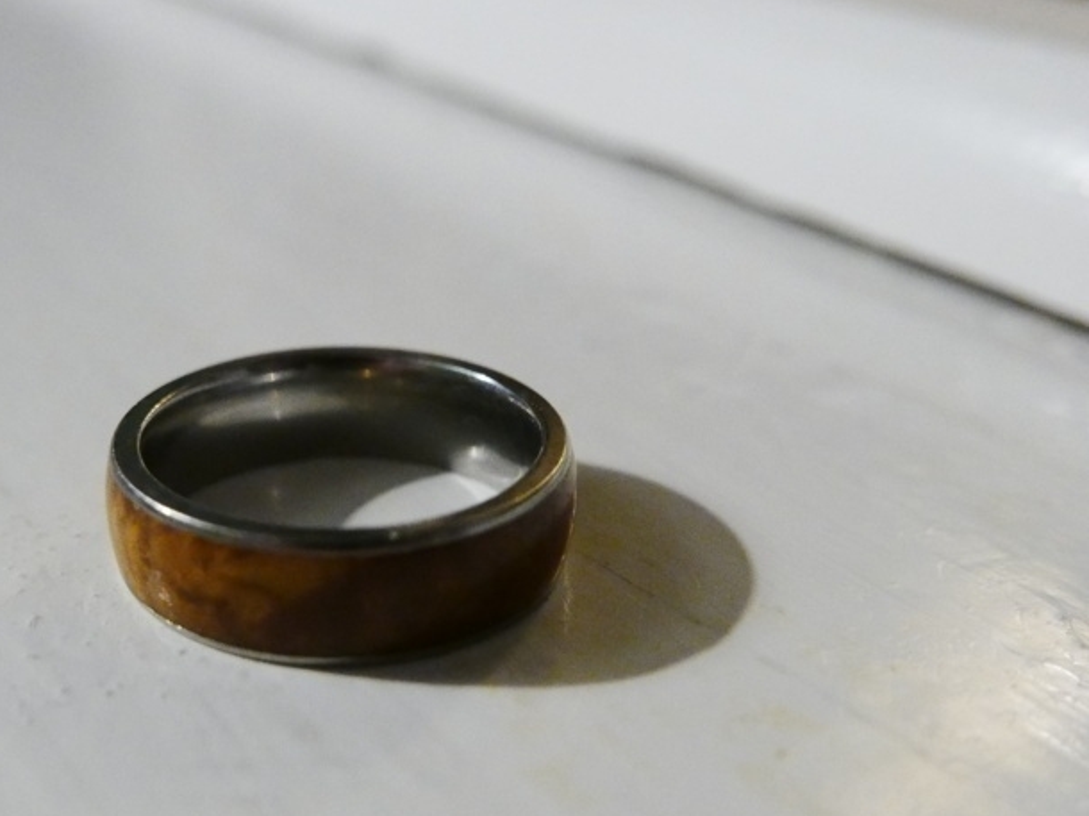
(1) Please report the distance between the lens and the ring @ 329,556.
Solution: Looks like 10.6 centimeters.
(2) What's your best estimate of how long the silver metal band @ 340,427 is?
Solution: Around 2.2 centimeters, longest side.
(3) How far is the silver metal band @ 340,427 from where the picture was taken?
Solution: That's 12.7 centimeters.
